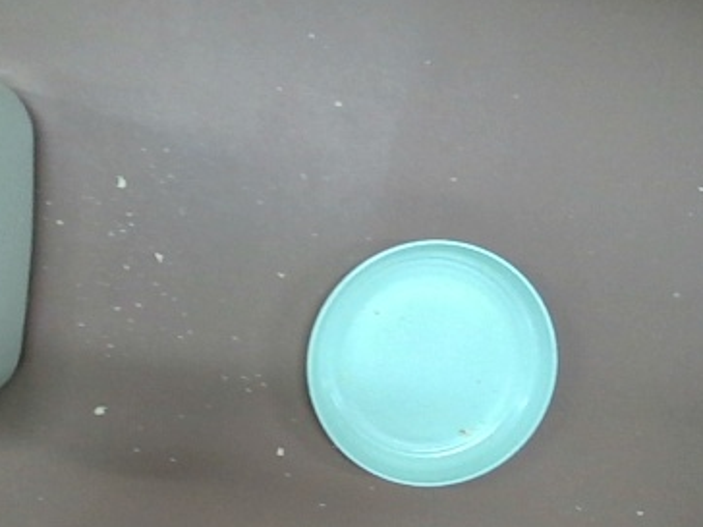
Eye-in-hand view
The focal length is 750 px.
**Estimate the distance from the camera to the point at (47, 78). In cm, please. Roughly is fine. Number only.**
57

**What distance is the point at (425, 348) from the camera at? In cm, please. Roughly is fine. Number only.**
61

**What distance is the point at (172, 143) from the camera at? In cm, please. Roughly is fine. Number only.**
58

**how far is it the point at (425, 348) to the point at (520, 379)
In cm, please. Roughly is fine. Number only.**
8

**From where this photo was taken, how far away is the point at (319, 406)? In cm, please. Roughly is fine. Number only.**
59

**Tell me how far into the scene the point at (520, 379) sits, measured from the camera. In cm, please. Roughly is fine. Number only.**
62

**Estimate, in the real 3D scene, the distance from the point at (485, 336) to the point at (319, 406). In cm, please. Roughly is fine. Number only.**
15

